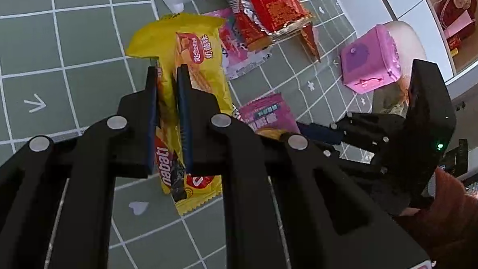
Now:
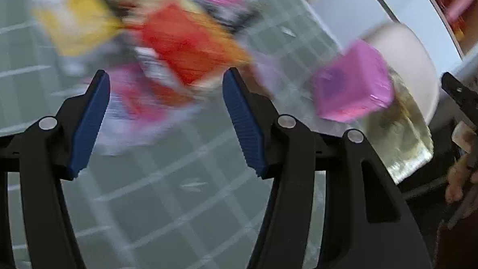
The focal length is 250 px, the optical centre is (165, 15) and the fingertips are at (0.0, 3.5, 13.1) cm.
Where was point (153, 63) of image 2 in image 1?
[248, 9]
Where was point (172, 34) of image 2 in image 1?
out of view
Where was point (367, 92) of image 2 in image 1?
[386, 66]
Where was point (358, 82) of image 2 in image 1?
[379, 57]
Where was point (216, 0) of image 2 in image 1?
out of view
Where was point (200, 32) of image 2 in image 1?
out of view
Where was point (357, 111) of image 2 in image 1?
[374, 83]
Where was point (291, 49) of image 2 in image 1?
[324, 25]
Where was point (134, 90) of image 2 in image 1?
[226, 31]
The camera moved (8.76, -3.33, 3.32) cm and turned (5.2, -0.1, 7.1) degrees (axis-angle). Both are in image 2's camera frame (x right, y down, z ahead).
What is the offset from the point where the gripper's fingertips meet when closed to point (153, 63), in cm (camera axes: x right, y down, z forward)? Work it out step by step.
Same point in image 1: (248, 9)
Lens distortion: small
Without the rotation = (248, 9) rotated by (-5.2, 0.1, -7.1) degrees = (249, 21)
Disparity in x = 249 − 153 = 96 px
Pixels from centre = 249 − 165 = 84 px
Depth = (focal length × move right − pixels from centre × move ahead) ÷ disparity = (250 × 8.76 − 84 × 3.32) ÷ 96 = (2190 − 278.88) ÷ 96 = 1911.12 ÷ 96 = 19.9 cm
Right of the camera = (x − centre x) × depth ÷ focal length = (153 − 165) × 19.9 ÷ 250 = -1.0 cm
Down from the camera = (y − centre y) × depth ÷ focal length = (63 − 15) × 19.9 ÷ 250 = 3.8 cm
Offset = (right, down, depth) − fingertips = (-1.0, 3.8, 19.9) − (0.0, 3.5, 13.1) = (-1.0, 0.3, 6.8) cm
Between the fingers? no
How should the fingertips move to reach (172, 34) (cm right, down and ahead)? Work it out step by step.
Same point in image 1: out of view, so can't triangulate
Depth by eye ≈ 18.9 cm
Right of the camera = (x − centre x) × depth ÷ focal length = (172 − 165) × 18.9 ÷ 250 = 0.5 cm
Down from the camera = (y − centre y) × depth ÷ focal length = (34 − 15) × 18.9 ÷ 250 = 1.4 cm
Offset = (right, down, depth) − fingertips = (0.5, 1.4, 18.9) − (0.0, 3.5, 13.1) = (0.5, -2.1, 5.8) cm
Between the fingers? no
